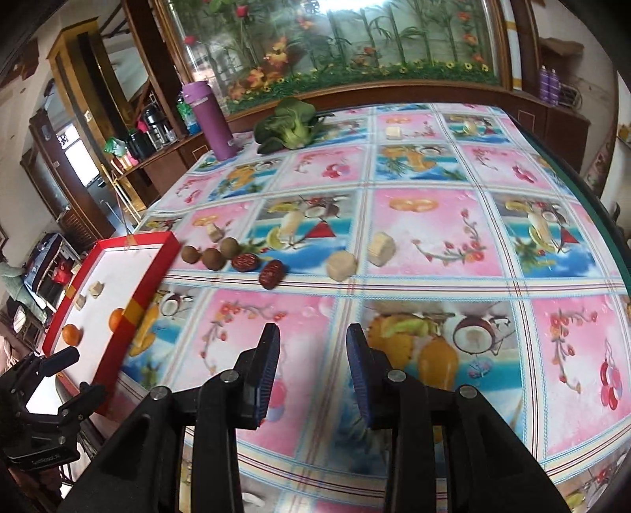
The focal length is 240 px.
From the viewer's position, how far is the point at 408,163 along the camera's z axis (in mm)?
302

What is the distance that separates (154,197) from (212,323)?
225.6cm

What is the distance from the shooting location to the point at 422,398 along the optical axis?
6.3 centimetres

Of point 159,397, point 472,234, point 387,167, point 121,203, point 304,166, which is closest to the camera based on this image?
point 159,397

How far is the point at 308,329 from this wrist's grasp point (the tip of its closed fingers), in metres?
0.054

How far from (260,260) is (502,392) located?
0.244 meters

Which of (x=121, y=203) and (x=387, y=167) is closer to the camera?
(x=387, y=167)

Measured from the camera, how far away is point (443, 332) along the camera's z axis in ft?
0.490

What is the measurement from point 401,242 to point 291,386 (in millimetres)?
156

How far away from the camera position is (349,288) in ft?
0.646

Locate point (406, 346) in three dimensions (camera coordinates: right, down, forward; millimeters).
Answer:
(64, 54, 152)

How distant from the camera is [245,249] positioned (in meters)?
0.267

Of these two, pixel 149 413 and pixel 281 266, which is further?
pixel 281 266

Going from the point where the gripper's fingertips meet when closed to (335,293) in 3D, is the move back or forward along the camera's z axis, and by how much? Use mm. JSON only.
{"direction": "forward", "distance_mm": 68}

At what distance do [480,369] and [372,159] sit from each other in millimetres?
311

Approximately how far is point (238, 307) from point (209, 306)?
37 mm

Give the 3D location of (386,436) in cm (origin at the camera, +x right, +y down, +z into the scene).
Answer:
(4.4, 10.1, 11.5)

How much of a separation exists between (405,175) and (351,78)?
3.696ft

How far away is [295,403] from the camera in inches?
5.68

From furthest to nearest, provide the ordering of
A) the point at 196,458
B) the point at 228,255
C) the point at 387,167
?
the point at 387,167 > the point at 228,255 > the point at 196,458

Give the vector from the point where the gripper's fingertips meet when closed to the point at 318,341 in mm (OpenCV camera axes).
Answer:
(3, 18, 44)

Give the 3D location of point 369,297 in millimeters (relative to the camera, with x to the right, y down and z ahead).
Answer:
(44, 24, 186)

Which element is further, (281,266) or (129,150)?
(129,150)

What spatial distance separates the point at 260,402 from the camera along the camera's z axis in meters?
0.070

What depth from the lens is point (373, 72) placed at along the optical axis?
3.054 feet

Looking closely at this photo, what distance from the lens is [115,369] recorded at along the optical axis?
0.618ft

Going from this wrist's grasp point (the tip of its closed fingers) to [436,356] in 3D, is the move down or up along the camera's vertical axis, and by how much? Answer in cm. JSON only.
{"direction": "down", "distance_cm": 2.3}
